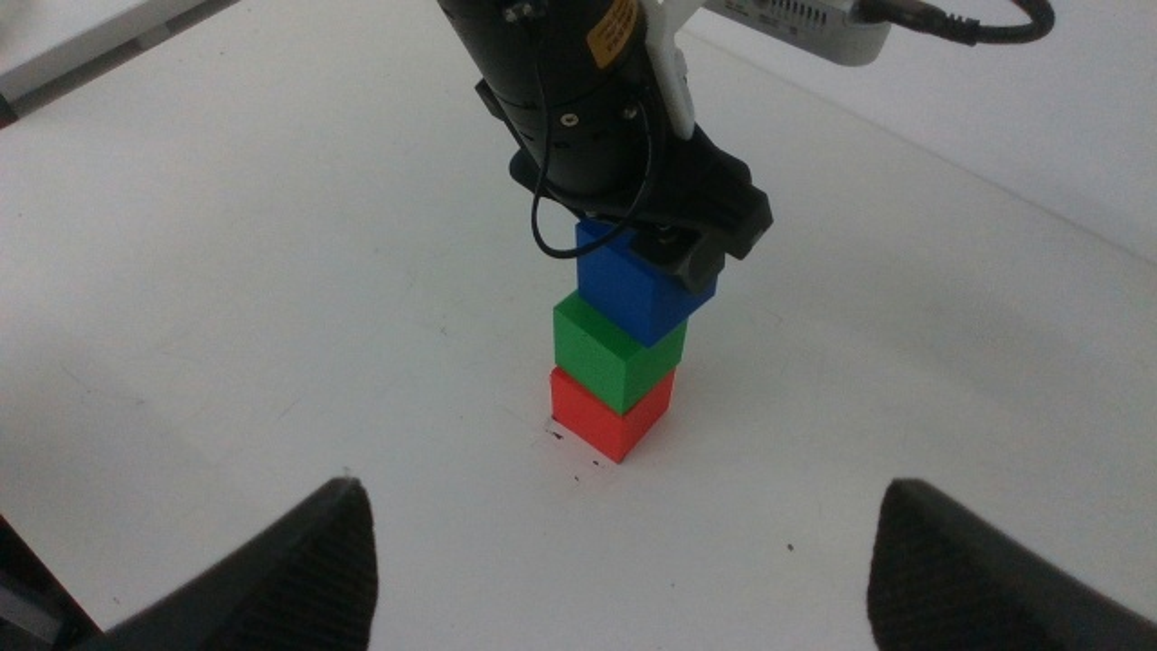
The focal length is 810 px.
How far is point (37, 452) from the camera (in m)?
0.459
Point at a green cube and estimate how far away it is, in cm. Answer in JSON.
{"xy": [617, 367], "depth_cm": 39.1}
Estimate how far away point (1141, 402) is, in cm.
51.9
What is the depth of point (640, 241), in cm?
34.0
